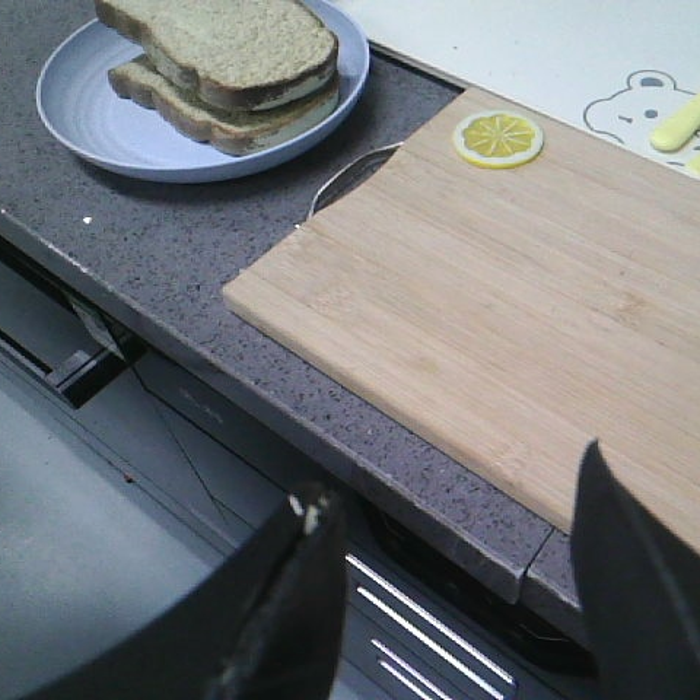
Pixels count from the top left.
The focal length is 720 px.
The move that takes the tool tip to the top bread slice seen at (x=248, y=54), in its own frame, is 128 mm left, 75 mm up and 394 mm forward.
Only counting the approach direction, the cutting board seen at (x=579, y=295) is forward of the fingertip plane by 271 mm.
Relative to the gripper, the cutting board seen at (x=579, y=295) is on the right.
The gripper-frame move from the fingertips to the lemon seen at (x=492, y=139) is 27 mm right, 26 mm up and 378 mm forward.
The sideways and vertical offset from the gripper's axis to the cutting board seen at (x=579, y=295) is 70 mm right and 45 mm down.
